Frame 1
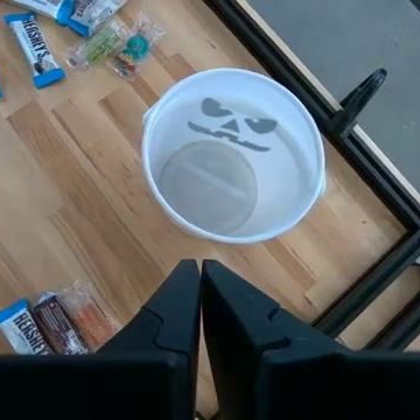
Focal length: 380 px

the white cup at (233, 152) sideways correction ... Right by 5.9 cm
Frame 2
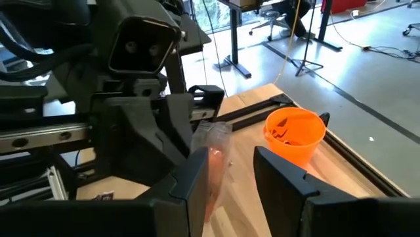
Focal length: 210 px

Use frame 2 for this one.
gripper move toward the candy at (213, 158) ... Left by 1.1 cm, down by 0.4 cm and forward by 0.3 cm
